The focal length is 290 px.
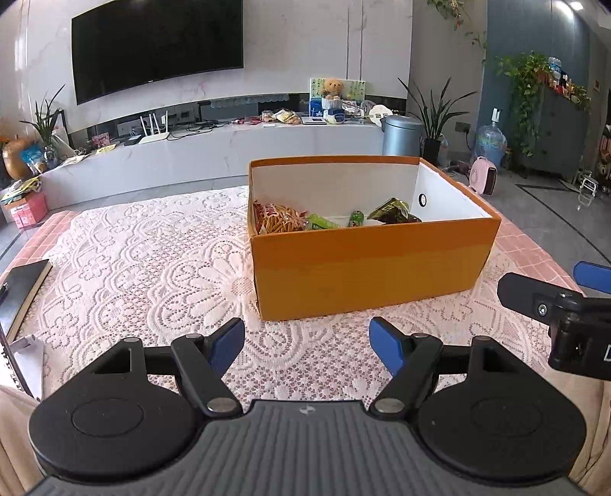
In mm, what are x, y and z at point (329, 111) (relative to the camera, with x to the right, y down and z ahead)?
(141, -905, 1645)

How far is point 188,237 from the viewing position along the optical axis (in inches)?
17.63

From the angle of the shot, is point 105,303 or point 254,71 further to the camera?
point 254,71

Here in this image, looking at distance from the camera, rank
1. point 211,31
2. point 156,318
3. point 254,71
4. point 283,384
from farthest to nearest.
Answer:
point 254,71, point 211,31, point 156,318, point 283,384

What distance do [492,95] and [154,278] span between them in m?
2.747

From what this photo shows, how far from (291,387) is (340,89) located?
190.7 centimetres

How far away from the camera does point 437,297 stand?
1.129ft

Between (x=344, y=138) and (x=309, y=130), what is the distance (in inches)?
9.10

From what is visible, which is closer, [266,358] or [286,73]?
[266,358]

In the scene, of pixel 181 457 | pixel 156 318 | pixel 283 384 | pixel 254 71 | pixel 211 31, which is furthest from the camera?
pixel 254 71

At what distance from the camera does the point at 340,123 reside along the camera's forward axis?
5.462 feet

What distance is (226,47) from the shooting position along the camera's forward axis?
1.333m

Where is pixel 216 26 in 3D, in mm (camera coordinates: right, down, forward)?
(-539, -1362, 1228)

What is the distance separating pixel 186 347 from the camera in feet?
0.286

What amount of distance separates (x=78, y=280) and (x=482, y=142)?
2.629 m

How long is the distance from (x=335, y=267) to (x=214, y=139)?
1561 mm

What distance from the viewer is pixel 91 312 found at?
0.302 meters

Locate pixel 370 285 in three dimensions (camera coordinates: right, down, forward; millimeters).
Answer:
(68, 33, 303)

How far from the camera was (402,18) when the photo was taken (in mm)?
1409

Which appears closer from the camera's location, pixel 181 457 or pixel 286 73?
pixel 181 457

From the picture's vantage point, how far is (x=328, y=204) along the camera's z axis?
0.472 metres

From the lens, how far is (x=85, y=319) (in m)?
0.291

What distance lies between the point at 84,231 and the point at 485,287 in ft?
2.440
